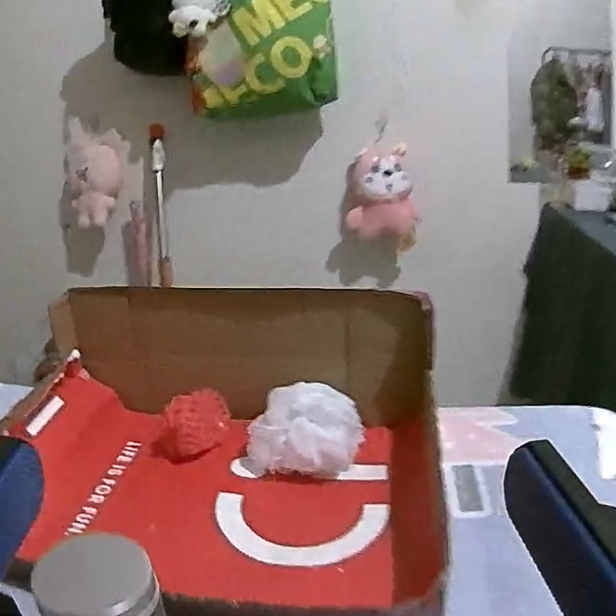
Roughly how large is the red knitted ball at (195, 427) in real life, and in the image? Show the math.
Physical size ≈ 6.0 cm
Edge pixels: (195, 390), (195, 457)
Size in the image = 457 - 390 = 67 px
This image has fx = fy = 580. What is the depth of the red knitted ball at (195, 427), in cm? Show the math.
Depth = focal length · physical size / size in the image = 580 · 6.0 / 67 = 51.9 cm
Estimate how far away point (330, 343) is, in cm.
52.2
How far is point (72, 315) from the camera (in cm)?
56.4
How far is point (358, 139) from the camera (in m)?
1.397
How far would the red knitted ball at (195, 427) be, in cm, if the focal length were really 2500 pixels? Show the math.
Depth = focal length · physical size / size in the image = 2500 · 6.0 / 67 = 223.9 cm
